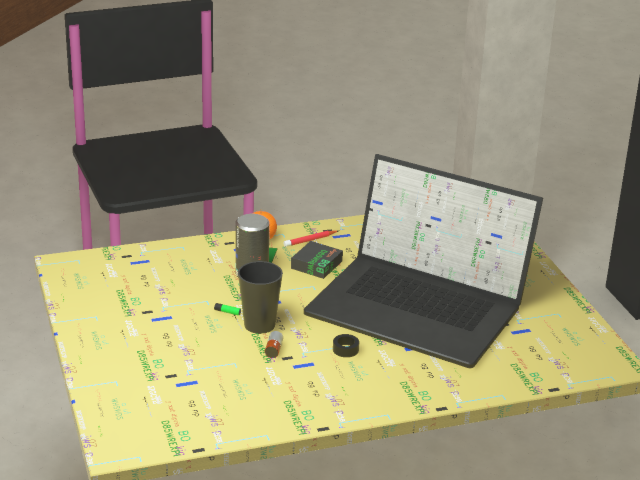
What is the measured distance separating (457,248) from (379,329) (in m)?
0.250

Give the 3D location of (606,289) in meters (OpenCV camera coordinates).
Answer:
(0.884, 0.153, 4.154)

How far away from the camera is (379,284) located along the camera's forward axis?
2621 mm

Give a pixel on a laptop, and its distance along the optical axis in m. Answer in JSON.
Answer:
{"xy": [434, 262], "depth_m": 2.639}

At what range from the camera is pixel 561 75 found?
5.623 metres

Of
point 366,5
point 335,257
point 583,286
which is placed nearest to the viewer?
point 335,257

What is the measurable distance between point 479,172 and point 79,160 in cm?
112.6

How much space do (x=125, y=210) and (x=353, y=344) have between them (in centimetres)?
131.6

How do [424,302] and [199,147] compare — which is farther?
[199,147]

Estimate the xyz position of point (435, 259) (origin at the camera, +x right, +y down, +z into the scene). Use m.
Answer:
(0.226, 0.038, 2.637)

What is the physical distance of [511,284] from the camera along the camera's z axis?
2575 millimetres

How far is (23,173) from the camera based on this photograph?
15.417 feet

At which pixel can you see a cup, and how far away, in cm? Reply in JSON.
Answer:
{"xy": [260, 295], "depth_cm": 242.9}

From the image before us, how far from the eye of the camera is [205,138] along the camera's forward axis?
12.906 ft

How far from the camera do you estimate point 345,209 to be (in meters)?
4.547

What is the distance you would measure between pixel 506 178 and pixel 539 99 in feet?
0.812

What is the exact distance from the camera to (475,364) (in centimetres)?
241.2

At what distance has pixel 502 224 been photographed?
2.561 m

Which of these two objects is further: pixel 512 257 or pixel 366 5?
pixel 366 5
